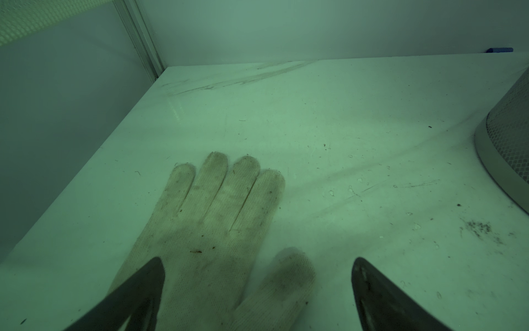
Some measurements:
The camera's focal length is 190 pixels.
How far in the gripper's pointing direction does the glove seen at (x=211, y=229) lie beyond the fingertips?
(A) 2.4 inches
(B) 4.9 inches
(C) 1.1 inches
(A) 2.4 inches
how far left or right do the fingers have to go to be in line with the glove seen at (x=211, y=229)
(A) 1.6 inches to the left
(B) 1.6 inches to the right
(A) 1.6 inches to the left
